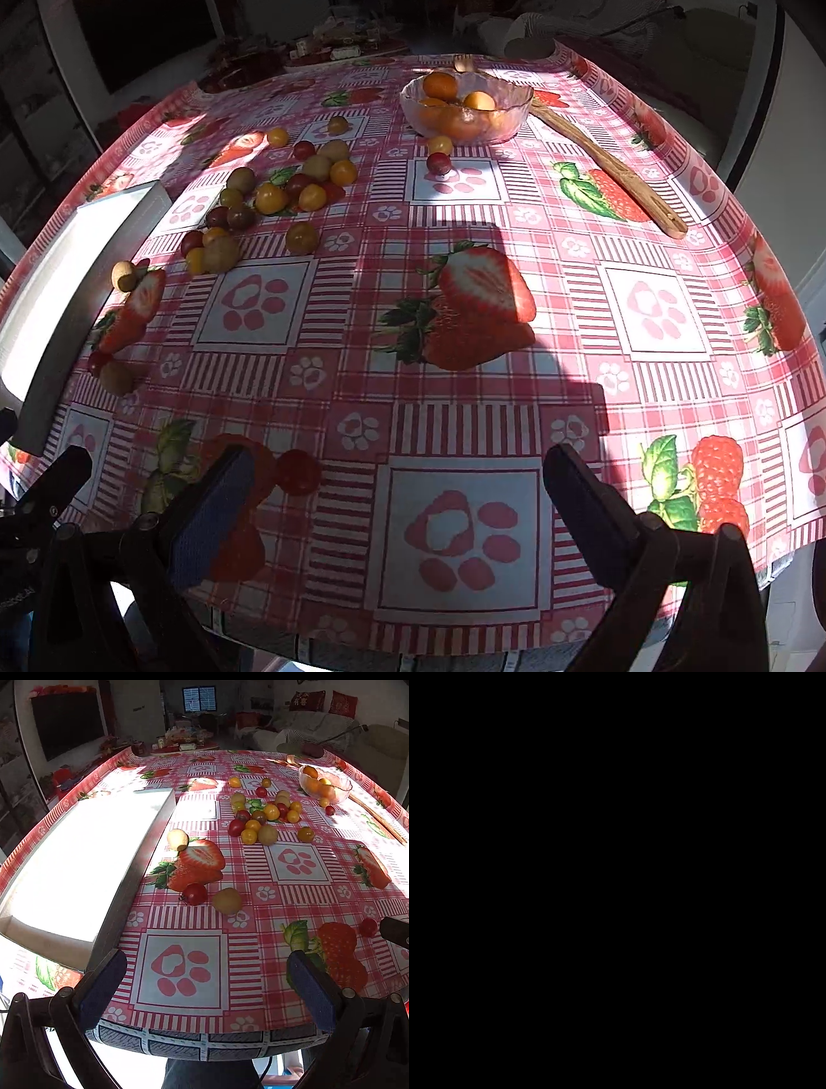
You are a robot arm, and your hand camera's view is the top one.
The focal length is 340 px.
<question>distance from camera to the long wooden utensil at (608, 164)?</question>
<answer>Looks like 0.248 m.</answer>
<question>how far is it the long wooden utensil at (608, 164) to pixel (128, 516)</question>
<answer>That's roughly 0.440 m.</answer>
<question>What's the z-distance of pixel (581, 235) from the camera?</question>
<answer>Its depth is about 0.209 m.</answer>
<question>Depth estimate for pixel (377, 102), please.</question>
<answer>0.361 m.</answer>
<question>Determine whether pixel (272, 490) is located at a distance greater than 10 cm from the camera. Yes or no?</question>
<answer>Yes</answer>
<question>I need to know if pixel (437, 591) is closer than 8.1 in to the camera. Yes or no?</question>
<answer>Yes</answer>
